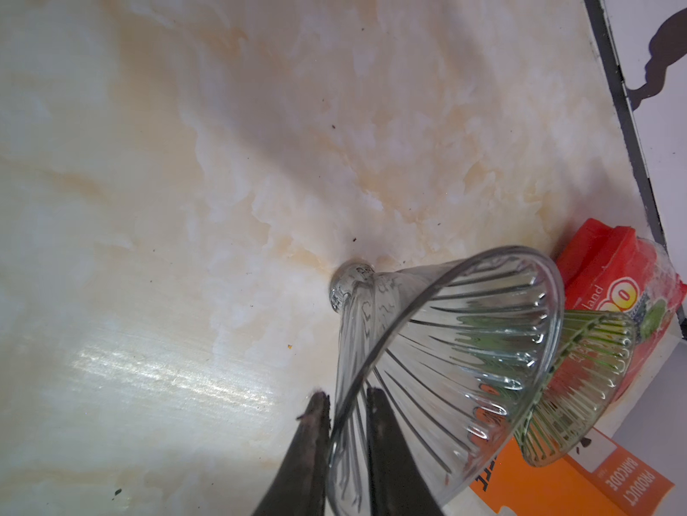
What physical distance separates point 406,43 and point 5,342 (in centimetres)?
20.8

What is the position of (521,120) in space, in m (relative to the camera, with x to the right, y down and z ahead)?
(0.117, -0.084, 0.184)

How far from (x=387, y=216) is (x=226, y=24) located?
0.363ft

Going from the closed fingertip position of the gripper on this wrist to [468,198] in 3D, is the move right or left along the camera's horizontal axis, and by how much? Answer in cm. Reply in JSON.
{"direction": "right", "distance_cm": 8.2}

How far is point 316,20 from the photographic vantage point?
0.386 feet

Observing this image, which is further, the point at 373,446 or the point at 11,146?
the point at 11,146

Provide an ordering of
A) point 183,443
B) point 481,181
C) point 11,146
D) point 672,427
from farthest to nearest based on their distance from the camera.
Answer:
point 672,427
point 481,181
point 183,443
point 11,146

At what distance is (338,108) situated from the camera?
0.134 metres

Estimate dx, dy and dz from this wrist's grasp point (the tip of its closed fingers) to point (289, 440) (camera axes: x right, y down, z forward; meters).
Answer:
(-0.035, 0.065, 0.099)

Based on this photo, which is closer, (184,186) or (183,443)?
(184,186)

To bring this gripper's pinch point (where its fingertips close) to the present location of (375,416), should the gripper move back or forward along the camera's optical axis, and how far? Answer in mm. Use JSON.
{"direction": "back", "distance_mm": 17}

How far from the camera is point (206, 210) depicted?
126mm

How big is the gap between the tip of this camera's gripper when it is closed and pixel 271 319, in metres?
0.075

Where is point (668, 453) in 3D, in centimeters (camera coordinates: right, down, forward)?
(57.8, 32.4, 51.9)

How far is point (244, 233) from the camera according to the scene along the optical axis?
5.35 inches

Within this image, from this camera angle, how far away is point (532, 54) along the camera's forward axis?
17.0 cm

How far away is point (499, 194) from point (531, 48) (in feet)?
0.270

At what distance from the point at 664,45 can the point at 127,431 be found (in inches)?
16.50

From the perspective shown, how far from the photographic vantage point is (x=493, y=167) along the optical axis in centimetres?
18.8

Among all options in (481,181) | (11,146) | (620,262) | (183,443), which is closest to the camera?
(11,146)

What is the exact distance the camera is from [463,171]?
7.01 inches

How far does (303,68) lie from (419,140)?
2.81 inches

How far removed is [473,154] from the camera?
17.7 centimetres

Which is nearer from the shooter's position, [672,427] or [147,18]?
[147,18]

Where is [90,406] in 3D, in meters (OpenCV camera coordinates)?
(-0.116, 0.063, 0.135)

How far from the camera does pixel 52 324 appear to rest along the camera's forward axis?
117 millimetres
